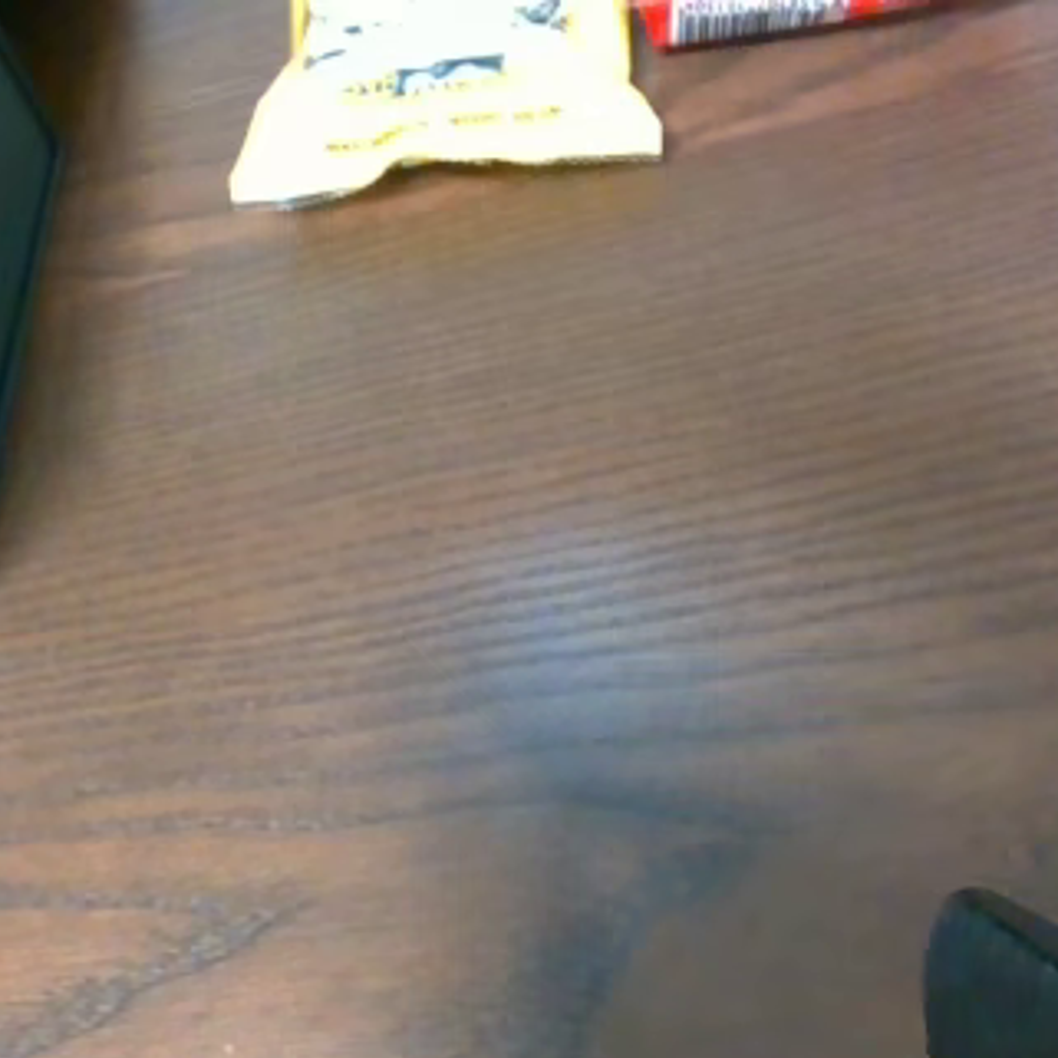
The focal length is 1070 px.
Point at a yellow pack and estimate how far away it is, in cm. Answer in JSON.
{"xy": [426, 80], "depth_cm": 27.6}
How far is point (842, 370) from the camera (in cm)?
22.8
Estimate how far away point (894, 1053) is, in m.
0.162
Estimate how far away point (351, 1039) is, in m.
0.183
